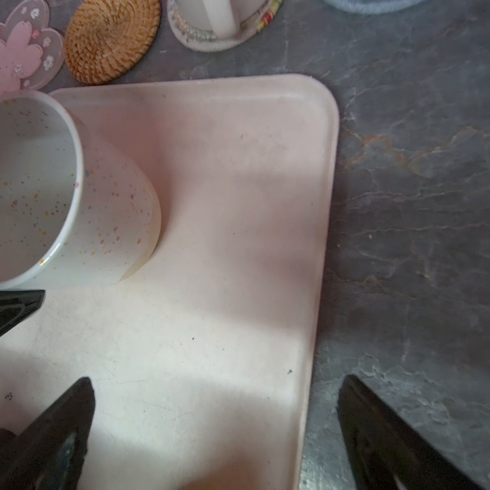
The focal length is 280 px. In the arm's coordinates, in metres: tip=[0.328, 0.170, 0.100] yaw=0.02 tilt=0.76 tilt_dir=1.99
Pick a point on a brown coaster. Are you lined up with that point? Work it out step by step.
Brown coaster: at (112, 29)
Going straight down, the gripper lands at: (256, 354)
Offset right in the picture ≈ -0.121 m
Offset up in the picture ≈ 0.263 m
Picture right, in the arm's axes = (cos(yaw), sin(yaw)) = (cos(0.02), sin(0.02)) = (1.000, 0.020)
Picture up, in the arm's axes = (-sin(yaw), cos(yaw)) = (-0.020, 1.000)
Move = offset right × picture right + offset up × picture up = -0.121 × (1.000, 0.020) + 0.263 × (-0.020, 1.000) = (-0.126, 0.261) m
Goal = tip + move = (0.328, 0.170) + (-0.126, 0.261) = (0.202, 0.431) m
Length of the move = √((-0.126)² + 0.261²) = 0.290 m
Lined up (within 0.02 m)? 0.290 ≥ 0.02, so no
